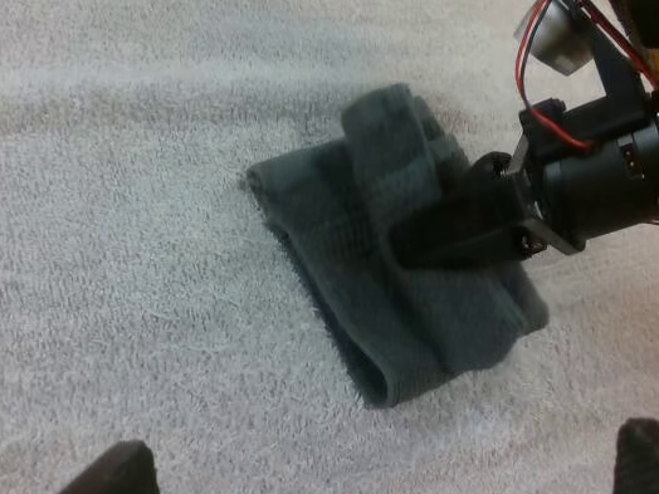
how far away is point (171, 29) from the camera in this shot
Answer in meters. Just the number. 0.42
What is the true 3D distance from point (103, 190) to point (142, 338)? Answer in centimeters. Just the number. 7
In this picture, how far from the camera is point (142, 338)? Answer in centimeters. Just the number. 35
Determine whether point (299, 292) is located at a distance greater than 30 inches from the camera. No
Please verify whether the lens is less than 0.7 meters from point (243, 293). Yes
